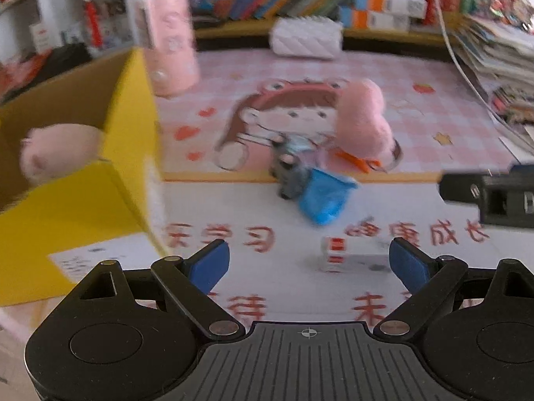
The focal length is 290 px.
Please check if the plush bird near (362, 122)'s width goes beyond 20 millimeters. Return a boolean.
true

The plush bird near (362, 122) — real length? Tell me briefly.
The physical length of the plush bird near (362, 122) comes to roughly 76 millimeters.

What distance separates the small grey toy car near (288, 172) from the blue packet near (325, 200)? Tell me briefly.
Straight-line distance, the small grey toy car near (288, 172) to the blue packet near (325, 200): 38 millimeters.

